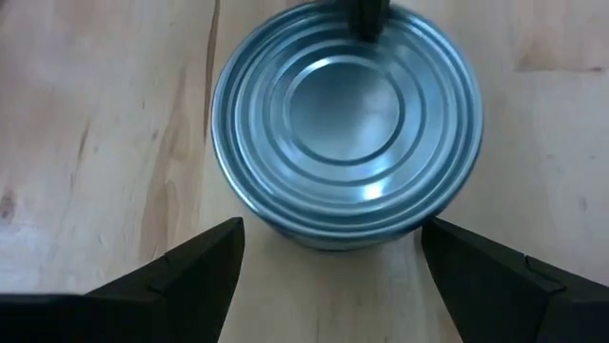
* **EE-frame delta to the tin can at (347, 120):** 0.002 m to the right / 0.039 m up / 0.004 m back
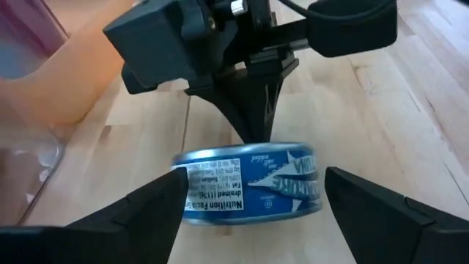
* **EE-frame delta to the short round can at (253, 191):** 0.003 m to the left / 0.000 m down / 0.012 m back
